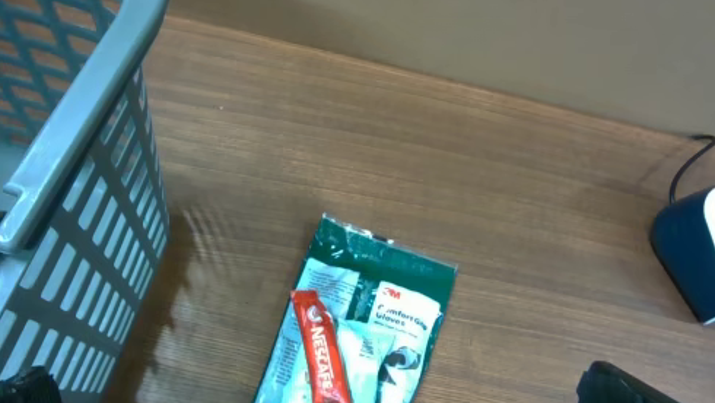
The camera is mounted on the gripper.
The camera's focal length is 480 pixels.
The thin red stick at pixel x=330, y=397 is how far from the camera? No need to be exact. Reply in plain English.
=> Its depth is about 353 millimetres.
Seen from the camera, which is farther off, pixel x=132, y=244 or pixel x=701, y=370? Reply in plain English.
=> Pixel x=701, y=370, I'd say.
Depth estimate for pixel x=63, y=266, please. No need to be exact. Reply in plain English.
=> Roughly 221 millimetres from the viewpoint.
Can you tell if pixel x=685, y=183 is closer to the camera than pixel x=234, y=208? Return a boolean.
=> False
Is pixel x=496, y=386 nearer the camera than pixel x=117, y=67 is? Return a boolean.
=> False
